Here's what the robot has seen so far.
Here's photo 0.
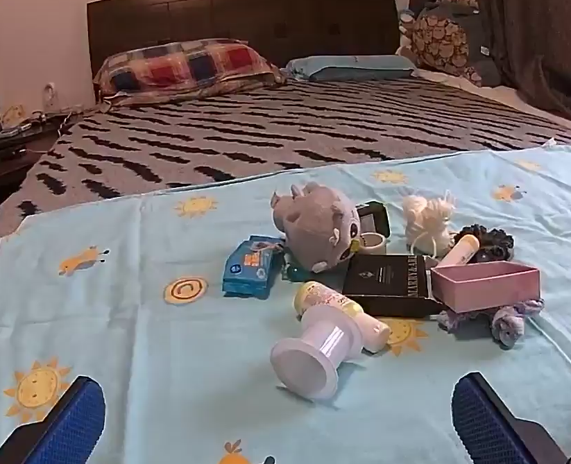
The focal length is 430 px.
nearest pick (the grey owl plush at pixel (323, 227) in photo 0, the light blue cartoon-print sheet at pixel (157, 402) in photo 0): the light blue cartoon-print sheet
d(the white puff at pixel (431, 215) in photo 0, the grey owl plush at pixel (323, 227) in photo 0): 11cm
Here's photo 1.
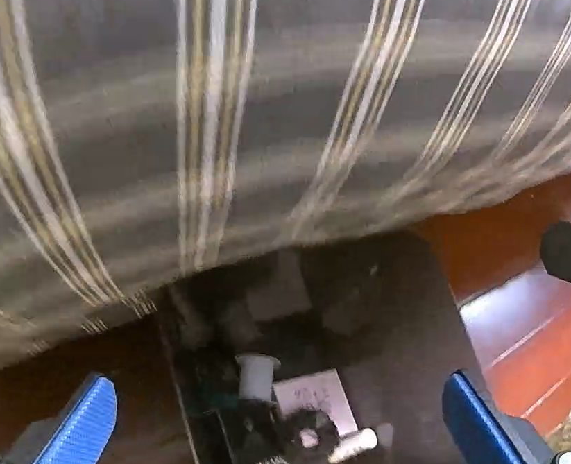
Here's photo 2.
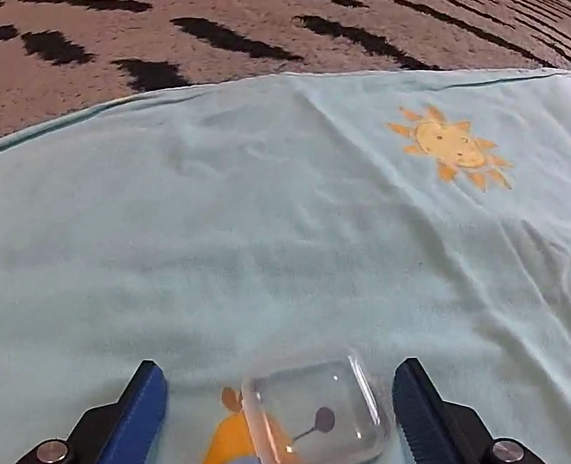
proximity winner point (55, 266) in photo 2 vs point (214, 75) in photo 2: point (55, 266) in photo 2
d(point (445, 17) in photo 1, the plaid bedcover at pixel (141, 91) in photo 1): 7cm
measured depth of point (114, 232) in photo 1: 11cm
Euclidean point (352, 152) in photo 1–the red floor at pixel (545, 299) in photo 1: 62cm
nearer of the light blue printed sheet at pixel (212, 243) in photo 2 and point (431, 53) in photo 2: the light blue printed sheet at pixel (212, 243) in photo 2
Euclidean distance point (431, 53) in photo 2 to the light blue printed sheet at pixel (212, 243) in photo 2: 23cm
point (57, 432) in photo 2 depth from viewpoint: 10cm
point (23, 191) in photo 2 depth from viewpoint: 16cm
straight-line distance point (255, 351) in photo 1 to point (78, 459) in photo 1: 33cm
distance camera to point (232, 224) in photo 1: 13cm
